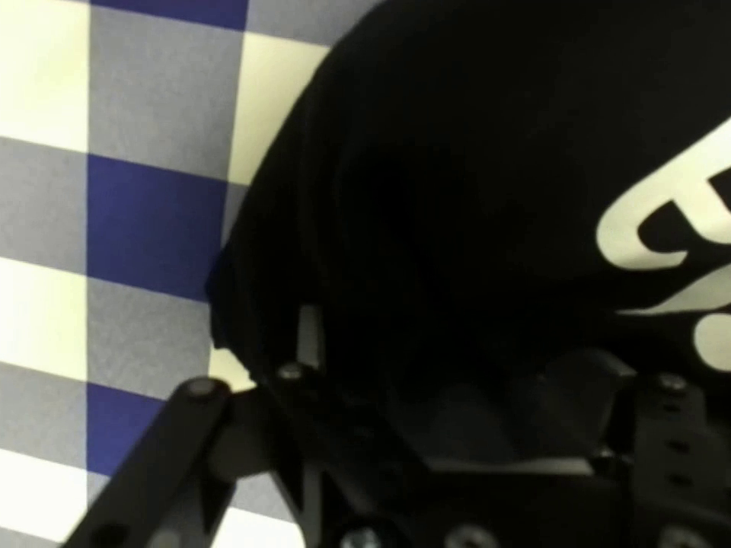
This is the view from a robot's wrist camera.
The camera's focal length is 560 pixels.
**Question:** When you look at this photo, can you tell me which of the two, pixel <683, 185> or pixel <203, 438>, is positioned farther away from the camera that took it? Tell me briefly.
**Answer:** Probably pixel <683, 185>.

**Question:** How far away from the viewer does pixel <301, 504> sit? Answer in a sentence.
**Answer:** I'd say 11.4 centimetres.

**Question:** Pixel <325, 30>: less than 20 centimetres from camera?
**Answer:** Yes

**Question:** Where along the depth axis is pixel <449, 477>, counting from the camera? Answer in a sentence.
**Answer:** It's about 8.9 centimetres away.

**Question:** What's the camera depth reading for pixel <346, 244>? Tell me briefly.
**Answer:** Approximately 14.6 centimetres.

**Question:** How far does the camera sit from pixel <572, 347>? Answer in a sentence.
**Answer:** It's roughly 14.6 centimetres from the lens.

